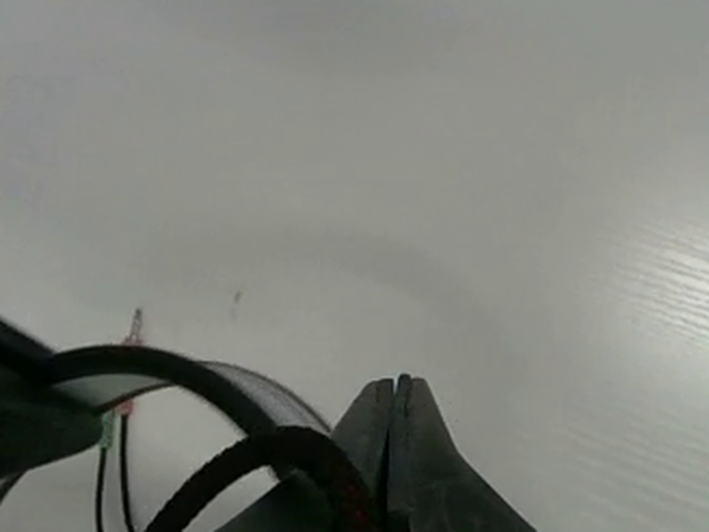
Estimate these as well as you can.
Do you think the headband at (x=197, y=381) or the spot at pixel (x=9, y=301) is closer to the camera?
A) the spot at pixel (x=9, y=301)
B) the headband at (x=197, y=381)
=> B
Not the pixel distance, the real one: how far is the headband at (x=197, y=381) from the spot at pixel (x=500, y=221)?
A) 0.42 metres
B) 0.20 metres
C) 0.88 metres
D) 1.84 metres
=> B
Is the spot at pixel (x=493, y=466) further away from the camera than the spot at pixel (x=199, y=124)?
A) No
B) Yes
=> A
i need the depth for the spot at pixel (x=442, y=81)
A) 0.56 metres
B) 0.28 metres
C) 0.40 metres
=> C
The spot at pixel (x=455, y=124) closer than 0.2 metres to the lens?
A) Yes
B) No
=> B
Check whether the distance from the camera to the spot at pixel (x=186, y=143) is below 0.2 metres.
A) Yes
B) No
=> B
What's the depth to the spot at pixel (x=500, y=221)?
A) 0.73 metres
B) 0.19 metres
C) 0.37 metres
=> C
